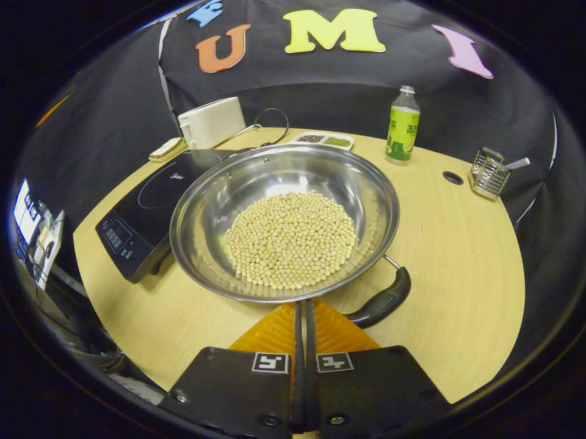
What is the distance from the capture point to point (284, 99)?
62.9cm

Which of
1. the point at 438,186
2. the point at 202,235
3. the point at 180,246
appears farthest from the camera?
the point at 438,186

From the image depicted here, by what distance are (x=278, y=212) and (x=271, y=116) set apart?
0.640m

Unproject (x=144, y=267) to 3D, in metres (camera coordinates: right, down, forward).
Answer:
(-0.202, 0.072, 0.202)

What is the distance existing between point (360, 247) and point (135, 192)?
17.39 inches

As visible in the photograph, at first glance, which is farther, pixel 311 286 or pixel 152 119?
pixel 152 119

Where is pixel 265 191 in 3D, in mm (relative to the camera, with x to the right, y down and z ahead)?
(-41, -48, 289)

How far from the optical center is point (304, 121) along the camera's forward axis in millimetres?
677

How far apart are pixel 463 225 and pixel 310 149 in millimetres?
295

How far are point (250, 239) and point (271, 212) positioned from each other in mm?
53

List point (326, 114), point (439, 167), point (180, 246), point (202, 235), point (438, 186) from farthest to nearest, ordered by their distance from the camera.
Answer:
point (326, 114) > point (439, 167) > point (438, 186) > point (202, 235) > point (180, 246)

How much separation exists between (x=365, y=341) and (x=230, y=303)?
177mm

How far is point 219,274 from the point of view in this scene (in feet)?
0.620

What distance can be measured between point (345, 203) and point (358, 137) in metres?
0.399

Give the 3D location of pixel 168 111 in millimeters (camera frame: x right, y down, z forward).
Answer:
(-582, -571, 639)

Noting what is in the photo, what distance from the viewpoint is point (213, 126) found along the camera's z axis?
0.511m

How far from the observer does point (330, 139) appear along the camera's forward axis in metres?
0.493

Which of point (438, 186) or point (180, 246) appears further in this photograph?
point (438, 186)

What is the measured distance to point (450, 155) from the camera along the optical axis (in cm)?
49.7

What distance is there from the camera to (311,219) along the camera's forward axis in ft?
0.817

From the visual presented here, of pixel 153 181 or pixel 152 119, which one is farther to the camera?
pixel 152 119

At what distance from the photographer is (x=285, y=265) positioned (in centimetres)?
21.1

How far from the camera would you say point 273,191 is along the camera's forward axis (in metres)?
0.290
